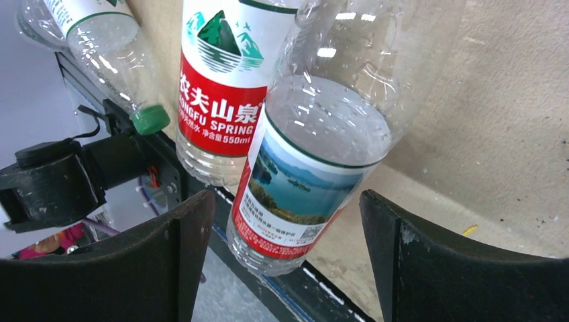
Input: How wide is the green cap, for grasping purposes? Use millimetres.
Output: 32 mm
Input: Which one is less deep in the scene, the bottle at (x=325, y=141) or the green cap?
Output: the bottle
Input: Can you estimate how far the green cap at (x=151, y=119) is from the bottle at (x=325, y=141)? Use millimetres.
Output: 216 mm
